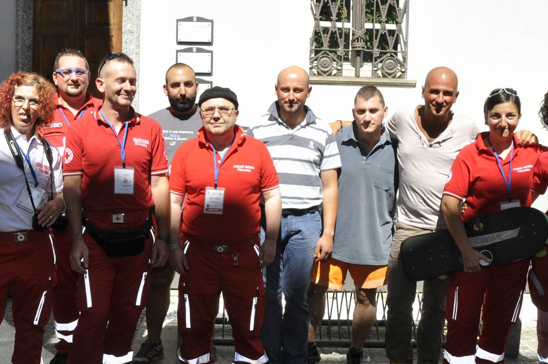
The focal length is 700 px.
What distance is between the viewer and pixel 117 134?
4082mm

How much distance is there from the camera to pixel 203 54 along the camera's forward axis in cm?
906

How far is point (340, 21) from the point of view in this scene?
9304mm

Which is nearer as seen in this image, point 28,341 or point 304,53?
point 28,341

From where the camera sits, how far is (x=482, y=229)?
4.32m

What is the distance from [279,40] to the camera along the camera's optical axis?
916 cm

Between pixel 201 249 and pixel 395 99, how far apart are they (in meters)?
5.56

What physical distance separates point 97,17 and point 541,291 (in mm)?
6855

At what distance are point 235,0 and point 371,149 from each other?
4741 mm

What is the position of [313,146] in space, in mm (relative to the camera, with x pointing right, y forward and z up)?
(268, 4822, 240)

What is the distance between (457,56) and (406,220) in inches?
202

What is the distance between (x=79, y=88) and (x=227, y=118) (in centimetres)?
119

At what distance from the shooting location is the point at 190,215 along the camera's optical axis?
438cm

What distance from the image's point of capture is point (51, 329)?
599cm

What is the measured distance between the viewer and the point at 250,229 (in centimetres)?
438

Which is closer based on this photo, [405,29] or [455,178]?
[455,178]

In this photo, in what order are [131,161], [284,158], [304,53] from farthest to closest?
1. [304,53]
2. [284,158]
3. [131,161]

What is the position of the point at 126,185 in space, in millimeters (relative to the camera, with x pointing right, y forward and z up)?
(-845, 4016, -19)

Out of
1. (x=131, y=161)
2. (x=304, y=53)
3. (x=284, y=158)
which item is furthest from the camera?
(x=304, y=53)

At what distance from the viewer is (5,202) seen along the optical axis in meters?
3.89

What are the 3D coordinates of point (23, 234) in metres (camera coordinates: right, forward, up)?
(-1.41, 3.94, -0.29)

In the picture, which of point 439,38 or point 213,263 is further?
point 439,38

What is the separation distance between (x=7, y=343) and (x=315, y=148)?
2.91 metres
